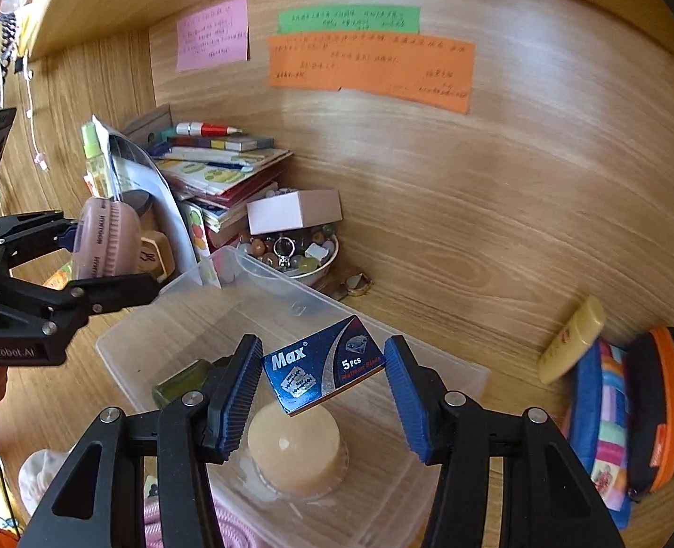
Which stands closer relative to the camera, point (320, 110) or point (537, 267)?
point (537, 267)

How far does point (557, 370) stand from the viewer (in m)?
0.218

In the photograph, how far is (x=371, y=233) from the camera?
313mm

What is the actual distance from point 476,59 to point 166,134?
388mm

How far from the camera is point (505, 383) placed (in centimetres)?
24.4

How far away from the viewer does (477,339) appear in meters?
0.287

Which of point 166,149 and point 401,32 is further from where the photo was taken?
point 166,149

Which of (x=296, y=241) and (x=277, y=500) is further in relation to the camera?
(x=296, y=241)

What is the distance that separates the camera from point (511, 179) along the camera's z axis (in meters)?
0.207

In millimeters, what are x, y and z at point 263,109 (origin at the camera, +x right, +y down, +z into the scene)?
(-82, -189, 288)

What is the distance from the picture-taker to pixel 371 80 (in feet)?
0.710

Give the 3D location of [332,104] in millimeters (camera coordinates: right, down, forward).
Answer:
(-2, -164, 249)

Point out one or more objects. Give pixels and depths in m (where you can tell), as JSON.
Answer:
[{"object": "white box", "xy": [293, 210], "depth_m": 0.257}, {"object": "striped pouch", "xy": [608, 419]}, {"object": "orange-trimmed case", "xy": [664, 411]}, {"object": "yellow tube", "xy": [570, 339]}, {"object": "clear plastic bin", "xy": [278, 298]}, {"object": "green bottle", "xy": [184, 380], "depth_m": 0.186}]

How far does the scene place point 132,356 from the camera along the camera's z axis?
0.800ft

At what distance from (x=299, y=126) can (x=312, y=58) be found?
7.8 cm

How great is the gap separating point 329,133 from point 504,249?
0.206 m

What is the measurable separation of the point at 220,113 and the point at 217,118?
0.035 ft

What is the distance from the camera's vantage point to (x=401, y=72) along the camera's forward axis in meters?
0.200
